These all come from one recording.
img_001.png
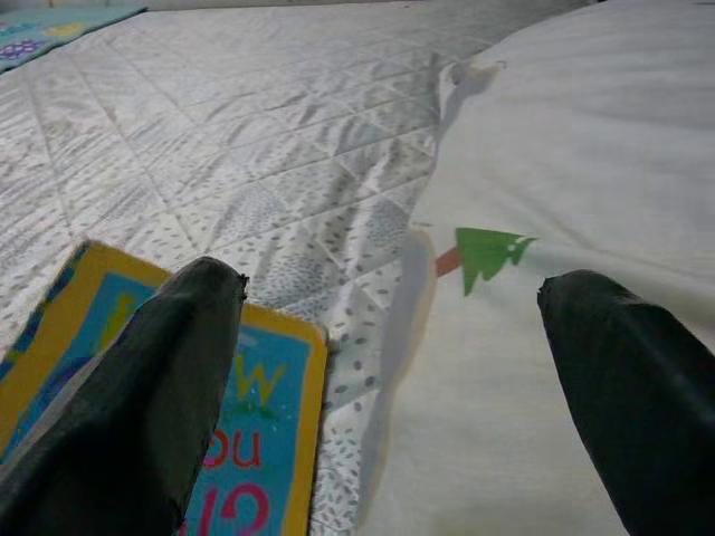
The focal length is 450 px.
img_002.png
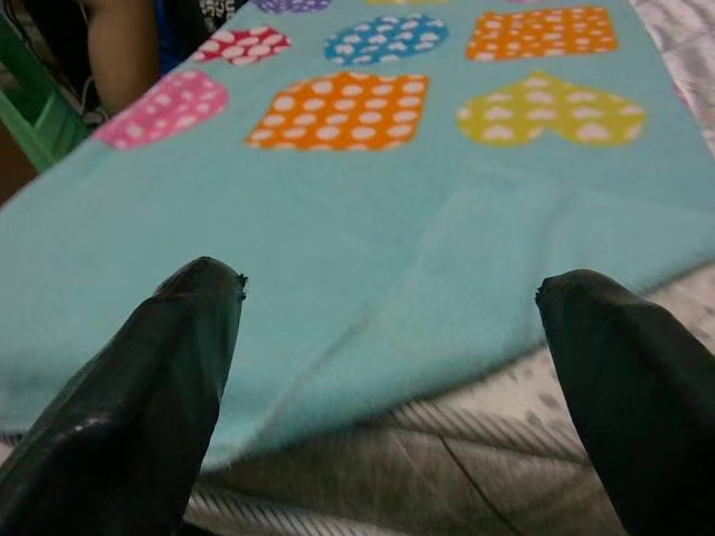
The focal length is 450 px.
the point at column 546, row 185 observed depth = 0.28 m
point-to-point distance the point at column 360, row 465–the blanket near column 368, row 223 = 0.14 m
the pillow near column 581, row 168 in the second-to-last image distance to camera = 0.21 m
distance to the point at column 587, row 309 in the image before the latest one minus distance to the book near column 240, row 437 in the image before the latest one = -0.20 m
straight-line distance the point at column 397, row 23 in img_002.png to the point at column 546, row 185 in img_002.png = 0.37 m
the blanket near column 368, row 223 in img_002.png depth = 0.27 m
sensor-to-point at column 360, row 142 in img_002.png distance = 0.35 m
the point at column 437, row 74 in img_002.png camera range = 0.43 m
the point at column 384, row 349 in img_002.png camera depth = 0.20 m
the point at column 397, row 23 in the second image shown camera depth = 0.56 m
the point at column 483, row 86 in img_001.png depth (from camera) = 0.36 m
